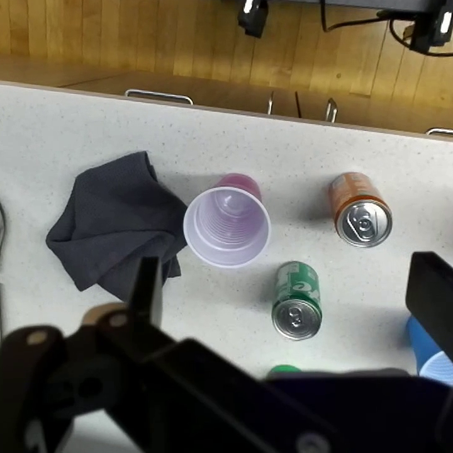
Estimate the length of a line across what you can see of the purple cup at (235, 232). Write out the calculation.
True span ≈ 9.1 cm
Endpoints: (205, 191), (254, 258)
Span in pixels = √((254 - 205)² + (258 - 191)²) = 83 px
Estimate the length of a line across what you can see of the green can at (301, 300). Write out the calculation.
True span ≈ 5.2 cm
Endpoints: (275, 300), (319, 300)
Span in pixels = 319 - 275 = 44 px
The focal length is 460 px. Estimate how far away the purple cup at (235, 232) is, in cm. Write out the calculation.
Distance = focal length · true span / span in pixels = 460 · 9.1 / 83 = 50.4 cm
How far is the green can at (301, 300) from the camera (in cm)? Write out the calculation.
Distance = focal length · true span / span in pixels = 460 · 5.2 / 44 = 54.4 cm
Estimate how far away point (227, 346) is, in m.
0.67
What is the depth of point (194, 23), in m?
1.47
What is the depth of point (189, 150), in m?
0.59
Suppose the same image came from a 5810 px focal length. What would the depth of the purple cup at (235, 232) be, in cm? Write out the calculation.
Distance = focal length · true span / span in pixels = 5810 · 9.1 / 83 = 637.0 cm
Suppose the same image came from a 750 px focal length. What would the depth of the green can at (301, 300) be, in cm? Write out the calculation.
Distance = focal length · true span / span in pixels = 750 · 5.2 / 44 = 88.6 cm
